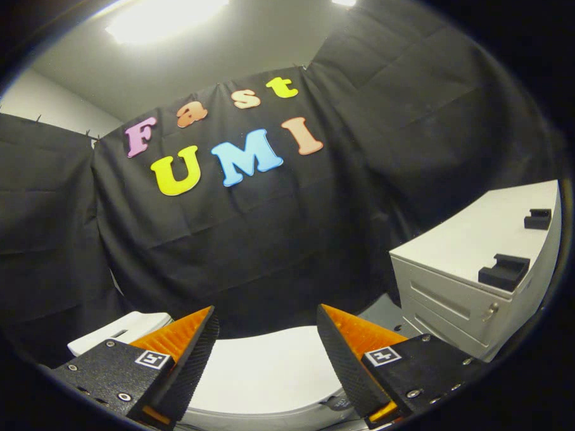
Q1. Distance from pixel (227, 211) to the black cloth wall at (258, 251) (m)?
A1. 0.302 metres

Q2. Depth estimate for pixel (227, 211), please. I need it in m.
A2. 1.079 metres

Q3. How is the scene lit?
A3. Bright white ceiling lights illuminate the room from above.

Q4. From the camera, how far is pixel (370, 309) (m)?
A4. 1.101 metres

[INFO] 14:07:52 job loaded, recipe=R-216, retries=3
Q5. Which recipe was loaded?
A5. R-216

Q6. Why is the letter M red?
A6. It isn't red; the M is light blue.

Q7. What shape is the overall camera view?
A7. Rounded, like a fisheye circle

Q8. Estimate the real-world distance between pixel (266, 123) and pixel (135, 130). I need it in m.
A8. 0.928 metres

